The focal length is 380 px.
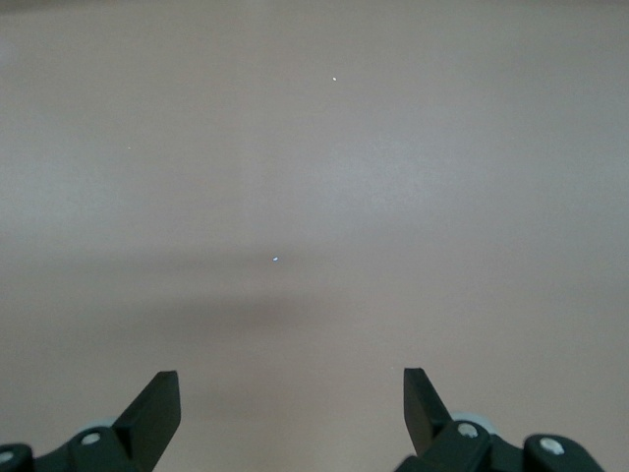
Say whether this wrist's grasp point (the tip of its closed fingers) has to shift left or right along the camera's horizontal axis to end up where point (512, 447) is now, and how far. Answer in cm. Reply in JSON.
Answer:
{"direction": "right", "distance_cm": 6.5}

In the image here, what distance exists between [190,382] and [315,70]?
54.4cm

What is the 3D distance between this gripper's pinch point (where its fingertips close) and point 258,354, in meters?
0.49

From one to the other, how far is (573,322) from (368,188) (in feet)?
1.32

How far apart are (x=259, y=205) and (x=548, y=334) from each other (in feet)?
1.70

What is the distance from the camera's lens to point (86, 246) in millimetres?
614

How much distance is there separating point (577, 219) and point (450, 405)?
0.37 metres

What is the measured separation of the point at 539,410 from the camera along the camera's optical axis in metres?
0.63

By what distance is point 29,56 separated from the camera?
58.8cm

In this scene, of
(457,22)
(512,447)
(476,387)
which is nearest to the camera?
(512,447)

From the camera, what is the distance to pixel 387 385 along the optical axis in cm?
63.0

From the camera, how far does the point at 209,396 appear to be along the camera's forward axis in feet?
2.08

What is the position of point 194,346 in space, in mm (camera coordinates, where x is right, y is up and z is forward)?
(-203, -180, 627)

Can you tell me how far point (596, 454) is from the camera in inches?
25.05

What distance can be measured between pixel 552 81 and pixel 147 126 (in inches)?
25.03

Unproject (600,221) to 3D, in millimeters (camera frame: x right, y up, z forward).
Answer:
(455, 25, 603)

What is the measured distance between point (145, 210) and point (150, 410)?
0.54 metres

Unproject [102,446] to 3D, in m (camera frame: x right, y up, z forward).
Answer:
(-0.057, -0.055, 0.099)

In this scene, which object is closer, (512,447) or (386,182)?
(512,447)

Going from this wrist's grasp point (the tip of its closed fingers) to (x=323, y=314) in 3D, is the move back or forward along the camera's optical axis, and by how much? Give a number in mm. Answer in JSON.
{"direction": "forward", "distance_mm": 457}

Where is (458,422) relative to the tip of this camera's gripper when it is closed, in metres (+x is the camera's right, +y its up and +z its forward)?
(0.052, 0.006, -0.053)

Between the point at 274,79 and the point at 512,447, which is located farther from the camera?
the point at 274,79

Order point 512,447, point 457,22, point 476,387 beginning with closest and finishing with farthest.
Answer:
1. point 512,447
2. point 457,22
3. point 476,387

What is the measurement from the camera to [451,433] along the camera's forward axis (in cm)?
10.5

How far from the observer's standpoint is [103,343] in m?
0.63

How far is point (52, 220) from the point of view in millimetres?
610
